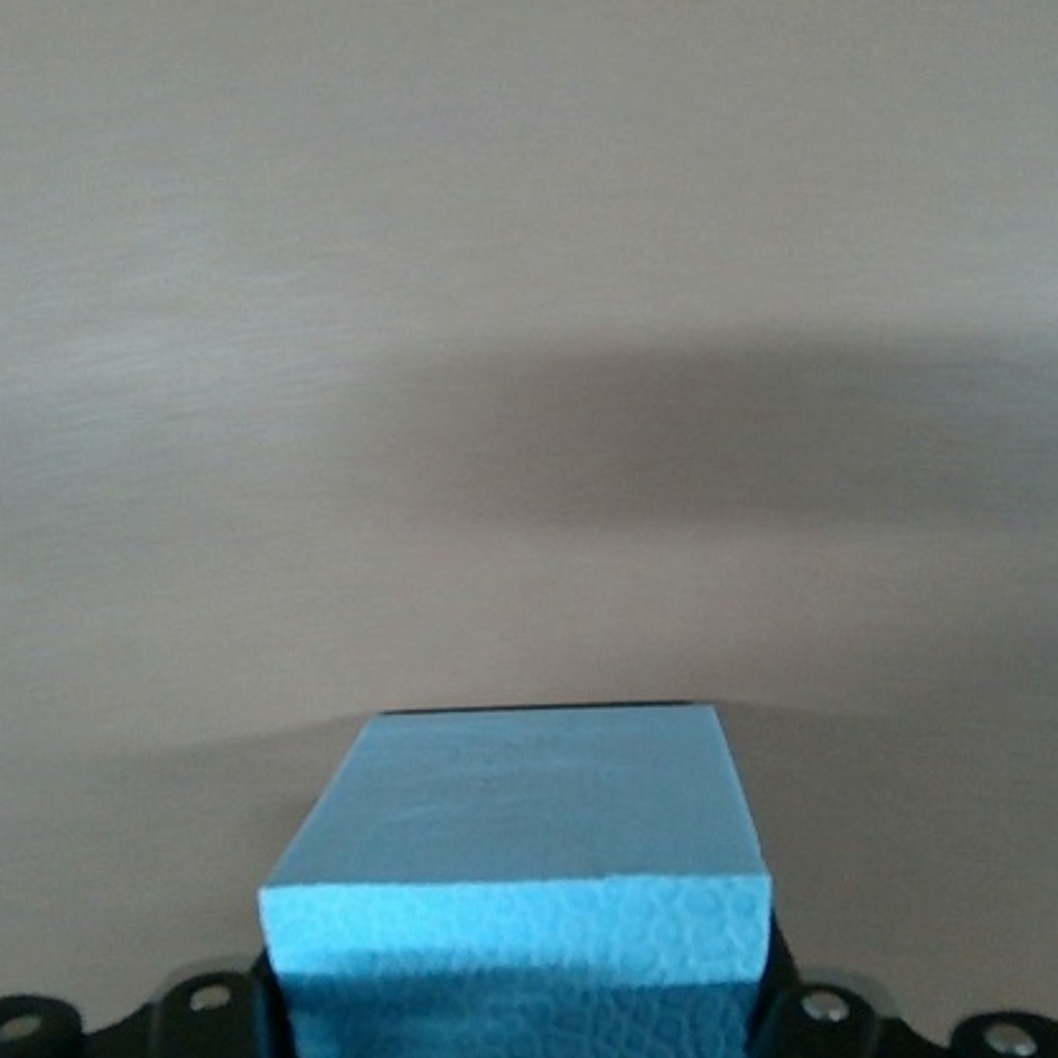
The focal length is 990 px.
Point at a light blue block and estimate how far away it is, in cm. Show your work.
Location: (520, 899)
Endpoints: (269, 951), (767, 937)
Size in pixels = √((767 − 269)² + (951 − 937)²) = 498 px
Physical size ≈ 6.1 cm
Distance = focal length × physical size / size in pixels = 990 × 6.1 / 498 = 12.1 cm
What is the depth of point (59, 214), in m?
0.16
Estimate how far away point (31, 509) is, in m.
0.17
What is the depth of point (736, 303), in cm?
16.8
